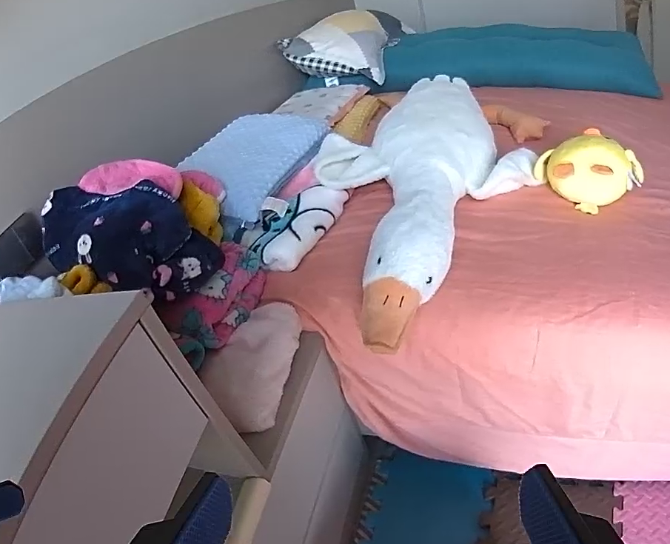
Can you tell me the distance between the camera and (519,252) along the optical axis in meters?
0.730

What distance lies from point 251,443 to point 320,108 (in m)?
1.068

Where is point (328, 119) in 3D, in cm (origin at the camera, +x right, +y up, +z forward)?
(-2.5, 45.0, 128.6)

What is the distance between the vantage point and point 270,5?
1.532m

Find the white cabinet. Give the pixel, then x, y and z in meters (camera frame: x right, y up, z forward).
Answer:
(28, 372), at (-0.281, -0.075, 0.339)

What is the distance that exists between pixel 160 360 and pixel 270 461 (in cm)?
26.0

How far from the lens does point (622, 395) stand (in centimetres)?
60.9

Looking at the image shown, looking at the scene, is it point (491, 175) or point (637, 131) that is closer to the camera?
point (491, 175)

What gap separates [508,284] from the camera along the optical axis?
675 mm

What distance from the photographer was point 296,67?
1699mm

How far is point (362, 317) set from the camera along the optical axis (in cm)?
66.9

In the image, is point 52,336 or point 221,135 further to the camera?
point 221,135

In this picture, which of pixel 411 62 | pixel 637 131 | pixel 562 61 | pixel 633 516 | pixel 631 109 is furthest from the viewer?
pixel 411 62

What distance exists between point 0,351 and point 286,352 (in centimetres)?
42.1

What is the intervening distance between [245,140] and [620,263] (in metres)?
0.813

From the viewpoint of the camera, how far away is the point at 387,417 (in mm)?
807

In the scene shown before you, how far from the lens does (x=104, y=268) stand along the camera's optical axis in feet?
1.968

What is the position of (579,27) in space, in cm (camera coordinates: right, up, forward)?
(136.2, 153.6, 213.1)
